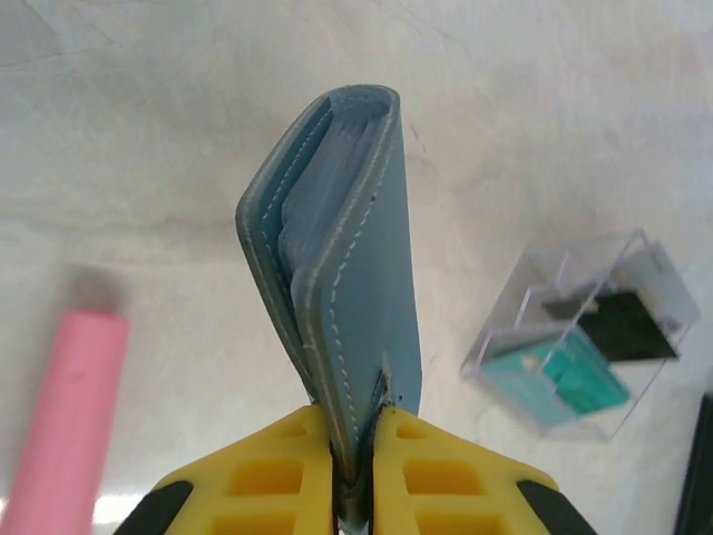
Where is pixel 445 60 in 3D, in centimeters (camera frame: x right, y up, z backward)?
(5.2, 11.5, -24.0)

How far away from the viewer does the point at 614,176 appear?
33.7cm

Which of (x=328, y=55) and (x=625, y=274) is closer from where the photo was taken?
(x=328, y=55)

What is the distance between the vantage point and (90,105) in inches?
6.23

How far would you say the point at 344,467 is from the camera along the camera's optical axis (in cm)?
6.9

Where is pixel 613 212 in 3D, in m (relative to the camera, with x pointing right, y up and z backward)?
(0.207, 0.045, -0.341)

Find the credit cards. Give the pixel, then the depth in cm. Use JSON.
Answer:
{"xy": [575, 350], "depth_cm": 24.7}

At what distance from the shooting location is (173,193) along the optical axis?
176 mm

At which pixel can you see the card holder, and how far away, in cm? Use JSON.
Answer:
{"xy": [334, 256], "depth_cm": 6.3}

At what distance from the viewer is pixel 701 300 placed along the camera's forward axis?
1.449ft

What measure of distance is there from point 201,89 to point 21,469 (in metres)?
0.150

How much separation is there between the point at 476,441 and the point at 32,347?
0.250 m

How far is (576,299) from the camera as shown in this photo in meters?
0.252

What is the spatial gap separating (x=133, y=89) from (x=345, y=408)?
0.505 ft

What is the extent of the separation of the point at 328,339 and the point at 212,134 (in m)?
0.145

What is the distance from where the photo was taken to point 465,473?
65 mm

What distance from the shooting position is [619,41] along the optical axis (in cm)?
32.4

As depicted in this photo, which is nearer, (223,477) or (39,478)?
(223,477)

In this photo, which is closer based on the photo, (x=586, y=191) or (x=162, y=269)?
(x=162, y=269)
